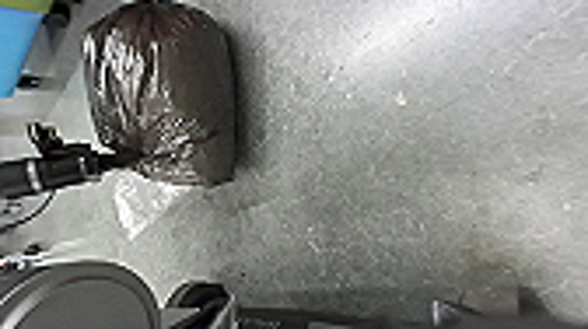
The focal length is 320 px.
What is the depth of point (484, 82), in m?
0.38
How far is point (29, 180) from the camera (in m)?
0.51
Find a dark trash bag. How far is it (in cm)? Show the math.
Location: (159, 75)
Edge pixels: (89, 94), (232, 94)
Apparent span = 232 − 89 = 143 px
Real span ≈ 23.2 cm
Depth = focal length × real span / apparent span = 320 × 23.2 / 143 = 51.9 cm
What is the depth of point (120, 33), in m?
0.48
